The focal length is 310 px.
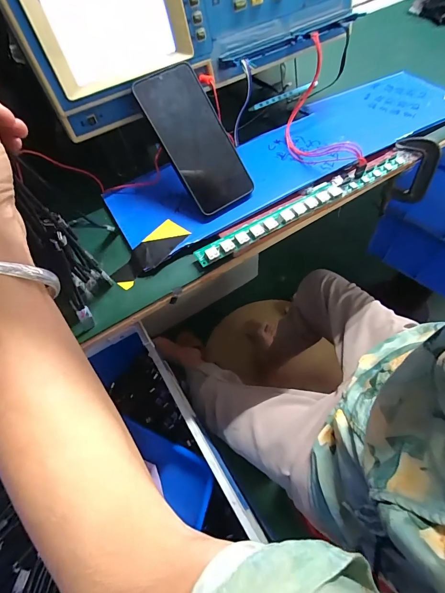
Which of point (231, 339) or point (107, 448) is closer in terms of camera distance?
point (107, 448)

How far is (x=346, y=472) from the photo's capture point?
0.388 m

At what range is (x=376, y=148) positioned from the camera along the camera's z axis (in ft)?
1.404

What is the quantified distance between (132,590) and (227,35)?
50.4 centimetres

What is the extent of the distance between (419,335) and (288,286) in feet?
2.688

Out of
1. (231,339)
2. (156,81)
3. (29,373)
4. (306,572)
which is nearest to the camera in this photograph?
(306,572)

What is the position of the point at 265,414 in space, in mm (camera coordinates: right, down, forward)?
(78, 213, 565)

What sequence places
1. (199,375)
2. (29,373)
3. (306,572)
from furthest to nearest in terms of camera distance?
(199,375)
(29,373)
(306,572)

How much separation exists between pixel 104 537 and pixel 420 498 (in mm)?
193

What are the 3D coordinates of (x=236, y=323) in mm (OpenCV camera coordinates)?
(48, 94, 1109)

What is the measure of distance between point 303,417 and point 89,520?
46.7 cm

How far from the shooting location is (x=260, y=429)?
550 millimetres

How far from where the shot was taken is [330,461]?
1.469ft

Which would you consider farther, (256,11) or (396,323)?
(396,323)

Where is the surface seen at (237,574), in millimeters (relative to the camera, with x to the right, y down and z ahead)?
(6, 105, 119)

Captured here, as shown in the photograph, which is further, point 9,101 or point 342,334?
point 342,334

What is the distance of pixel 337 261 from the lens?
1327 mm

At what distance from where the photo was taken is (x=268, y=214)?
382mm

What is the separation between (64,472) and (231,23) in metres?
0.477

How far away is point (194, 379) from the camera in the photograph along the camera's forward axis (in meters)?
0.748

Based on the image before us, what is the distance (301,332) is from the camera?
77.9 cm

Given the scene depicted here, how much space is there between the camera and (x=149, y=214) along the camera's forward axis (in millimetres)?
397

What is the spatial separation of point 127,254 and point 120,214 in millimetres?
66
